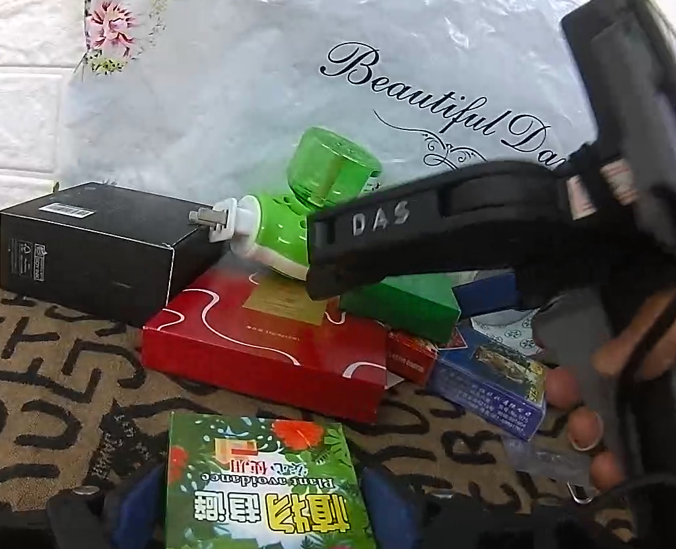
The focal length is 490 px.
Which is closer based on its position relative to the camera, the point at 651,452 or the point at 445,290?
the point at 651,452

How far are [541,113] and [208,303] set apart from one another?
23.1 cm

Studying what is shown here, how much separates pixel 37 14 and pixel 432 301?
300 millimetres

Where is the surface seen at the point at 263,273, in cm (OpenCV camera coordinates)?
(-4.1, -0.1, 27.1)

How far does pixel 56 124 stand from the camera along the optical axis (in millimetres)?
277

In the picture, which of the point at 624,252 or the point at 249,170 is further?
the point at 249,170

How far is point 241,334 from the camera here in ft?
0.655

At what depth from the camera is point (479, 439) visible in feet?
0.687

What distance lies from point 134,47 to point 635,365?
287 mm

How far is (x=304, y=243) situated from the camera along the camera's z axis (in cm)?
25.3

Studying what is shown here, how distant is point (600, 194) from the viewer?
0.118 metres

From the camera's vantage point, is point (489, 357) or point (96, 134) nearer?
point (489, 357)

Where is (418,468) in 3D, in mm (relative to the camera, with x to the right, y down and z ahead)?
(34, 75, 181)

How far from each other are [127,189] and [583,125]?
11.70 inches

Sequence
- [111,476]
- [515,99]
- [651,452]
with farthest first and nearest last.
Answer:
[515,99] > [111,476] > [651,452]

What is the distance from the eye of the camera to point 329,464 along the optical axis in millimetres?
124

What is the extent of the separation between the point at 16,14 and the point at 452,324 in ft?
1.086

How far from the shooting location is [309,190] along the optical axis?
250mm

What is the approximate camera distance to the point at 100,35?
24.5 cm

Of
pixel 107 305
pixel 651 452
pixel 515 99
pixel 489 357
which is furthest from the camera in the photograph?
pixel 515 99

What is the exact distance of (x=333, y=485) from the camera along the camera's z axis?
0.386 ft

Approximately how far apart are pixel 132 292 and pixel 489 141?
8.83 inches

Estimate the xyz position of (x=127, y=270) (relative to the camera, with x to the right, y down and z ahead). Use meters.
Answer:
(-0.095, -0.004, 0.210)
